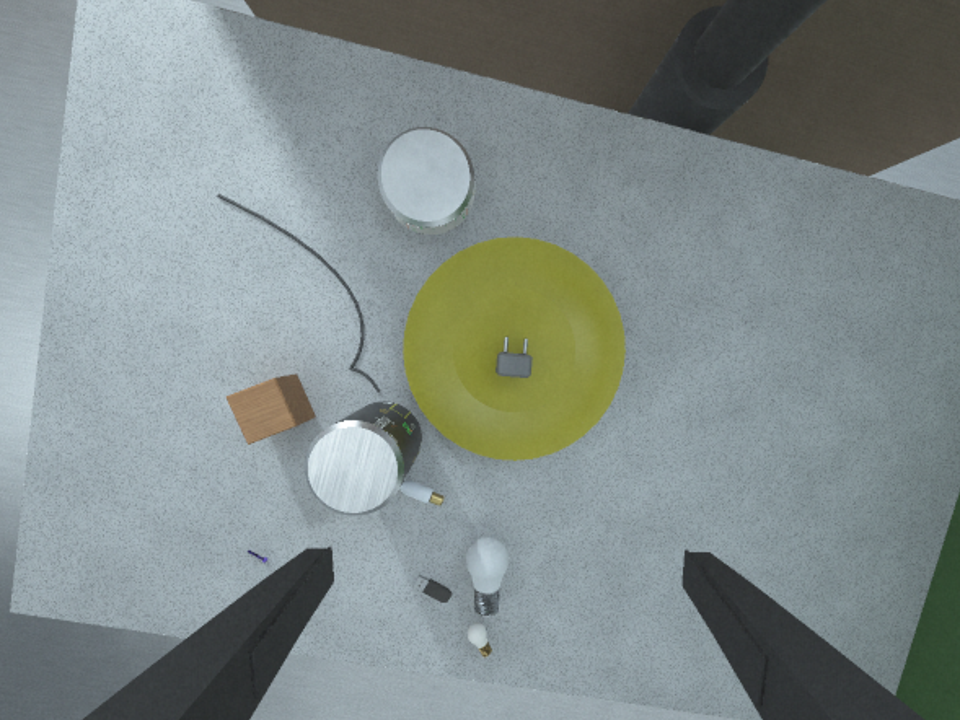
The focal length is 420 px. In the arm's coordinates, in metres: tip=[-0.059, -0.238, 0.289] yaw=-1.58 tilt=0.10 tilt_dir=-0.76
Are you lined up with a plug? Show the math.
Plug: at (514, 362)
Where the gripper would land: (487, 405)
Offset right in the picture ≈ 0.025 m
Offset up in the picture ≈ 0.045 m
Picture right, in the arm's axes = (cos(yaw), sin(yaw)) = (cos(-1.58), sin(-1.58)) = (-0.009, -1.000)
Picture up, in the arm's axes = (-sin(yaw), cos(yaw)) = (1.000, -0.009)
Move = offset right × picture right + offset up × picture up = 0.025 × (-0.009, -1.000) + 0.045 × (1.000, -0.009) = (0.045, -0.025) m
Target = tip + move = (-0.059, -0.238) + (0.045, -0.025) = (-0.014, -0.263) m
Distance to move = √(0.045² + (-0.025)²) = 0.051 m
Lined up (within 0.02 m)? 0.051 ≥ 0.02, so no
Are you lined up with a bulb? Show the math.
Bulb: at (486, 574)
Where the gripper would land: (487, 405)
Offset right in the picture ≈ -0.002 m
Offset up in the picture ≈ -0.156 m
Picture right, in the arm's axes = (cos(yaw), sin(yaw)) = (cos(-1.58), sin(-1.58)) = (-0.009, -1.000)
Picture up, in the arm's axes = (-sin(yaw), cos(yaw)) = (1.000, -0.009)
Move = offset right × picture right + offset up × picture up = -0.002 × (-0.009, -1.000) + (-0.156) × (1.000, -0.009) = (-0.156, 0.003) m
Target = tip + move = (-0.059, -0.238) + (-0.156, 0.003) = (-0.215, -0.235) m
Distance to move = √((-0.156)² + 0.003²) = 0.156 m
Lined up (within 0.02 m)? 0.156 ≥ 0.02, so no
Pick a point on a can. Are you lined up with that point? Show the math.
Can: at (364, 458)
Where the gripper would land: (487, 405)
Offset right in the picture ≈ -0.094 m
Offset up in the picture ≈ -0.023 m
Picture right, in the arm's axes = (cos(yaw), sin(yaw)) = (cos(-1.58), sin(-1.58)) = (-0.009, -1.000)
Picture up, in the arm's axes = (-sin(yaw), cos(yaw)) = (1.000, -0.009)
Move = offset right × picture right + offset up × picture up = -0.094 × (-0.009, -1.000) + (-0.023) × (1.000, -0.009) = (-0.022, 0.094) m
Target = tip + move = (-0.059, -0.238) + (-0.022, 0.094) = (-0.081, -0.144) m
Distance to move = √((-0.022)² + 0.094²) = 0.097 m
Lined up (within 0.02 m)? 0.097 ≥ 0.02, so no
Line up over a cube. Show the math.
Cube: at (271, 408)
Where the gripper would land: (487, 405)
Offset right in the picture ≈ -0.190 m
Offset up in the picture ≈ 0.005 m
Picture right, in the arm's axes = (cos(yaw), sin(yaw)) = (cos(-1.58), sin(-1.58)) = (-0.009, -1.000)
Picture up, in the arm's axes = (-sin(yaw), cos(yaw)) = (1.000, -0.009)
Move = offset right × picture right + offset up × picture up = -0.190 × (-0.009, -1.000) + 0.005 × (1.000, -0.009) = (0.007, 0.190) m
Target = tip + move = (-0.059, -0.238) + (0.007, 0.190) = (-0.052, -0.048) m
Distance to move = √(0.007² + 0.190²) = 0.190 m
Already lined up (within 0.02 m)? 0.190 ≥ 0.02, so no
